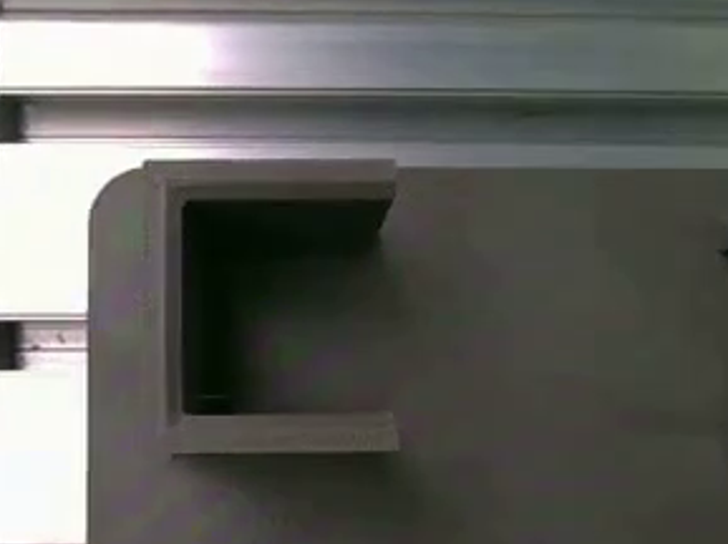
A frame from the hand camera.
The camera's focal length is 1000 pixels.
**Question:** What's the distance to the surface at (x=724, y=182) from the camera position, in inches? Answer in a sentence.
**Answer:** The surface at (x=724, y=182) is at a depth of 7.0 inches.

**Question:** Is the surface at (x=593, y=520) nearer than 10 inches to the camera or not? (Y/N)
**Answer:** Y

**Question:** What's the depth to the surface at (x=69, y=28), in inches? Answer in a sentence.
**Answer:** From the viewpoint of this photo, the surface at (x=69, y=28) is 7.1 inches away.

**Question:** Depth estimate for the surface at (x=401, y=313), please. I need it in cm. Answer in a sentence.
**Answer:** In this image, the depth of the surface at (x=401, y=313) is roughly 17.1 centimeters.

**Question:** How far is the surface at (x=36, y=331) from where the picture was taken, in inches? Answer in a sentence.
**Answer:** The surface at (x=36, y=331) has a depth from the camera of 6.8 inches.

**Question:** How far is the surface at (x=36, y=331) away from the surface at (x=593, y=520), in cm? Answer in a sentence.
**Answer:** The real-world distance between the surface at (x=36, y=331) and the surface at (x=593, y=520) is approximately 10.1 centimeters.

